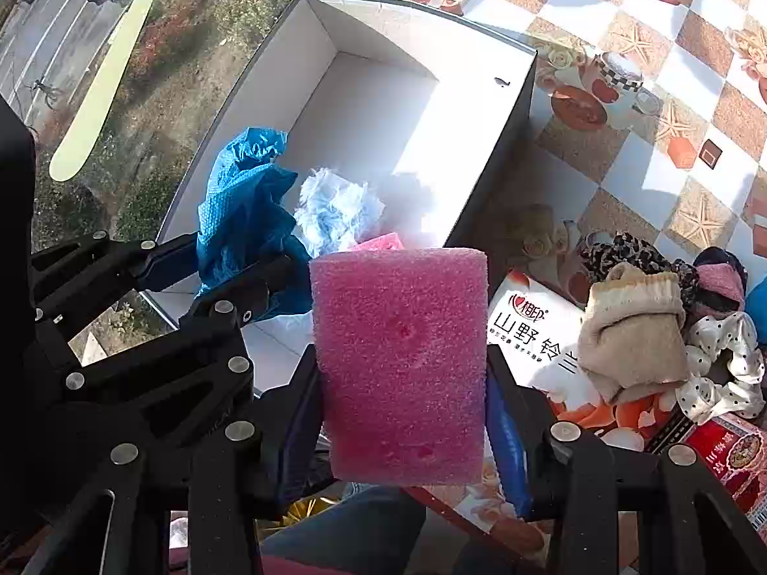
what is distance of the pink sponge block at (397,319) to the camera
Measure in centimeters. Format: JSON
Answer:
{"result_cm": 10.4}
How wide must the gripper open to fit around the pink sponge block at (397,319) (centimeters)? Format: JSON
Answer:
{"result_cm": 4.4}
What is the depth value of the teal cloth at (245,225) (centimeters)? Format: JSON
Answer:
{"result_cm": 16.4}
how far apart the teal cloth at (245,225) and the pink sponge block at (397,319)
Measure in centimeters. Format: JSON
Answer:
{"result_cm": 9.4}
